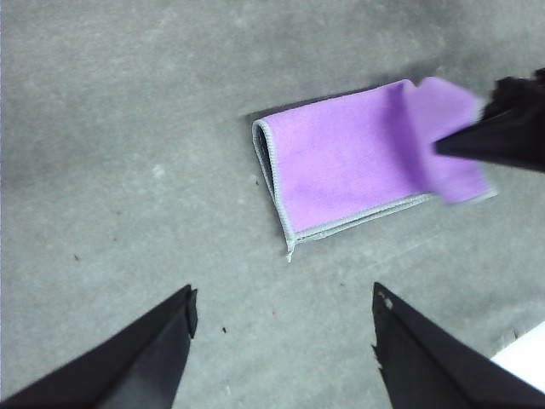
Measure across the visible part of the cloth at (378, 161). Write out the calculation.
Real span ≈ 11.7 cm
Endpoints: (357, 92), (394, 211)
Apparent span = √((394 − 357)² + (211 − 92)²) = 125 px
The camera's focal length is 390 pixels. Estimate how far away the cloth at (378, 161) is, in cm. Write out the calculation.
Distance from the camera = focal length × real span ÷ apparent span = 390 × 11.7 ÷ 125 = 36.5 cm
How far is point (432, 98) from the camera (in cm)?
36.0
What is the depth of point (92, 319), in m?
0.29
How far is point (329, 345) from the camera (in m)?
0.35
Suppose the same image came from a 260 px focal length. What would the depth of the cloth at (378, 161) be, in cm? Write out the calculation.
Distance from the camera = focal length × real span ÷ apparent span = 260 × 11.7 ÷ 125 = 24.3 cm
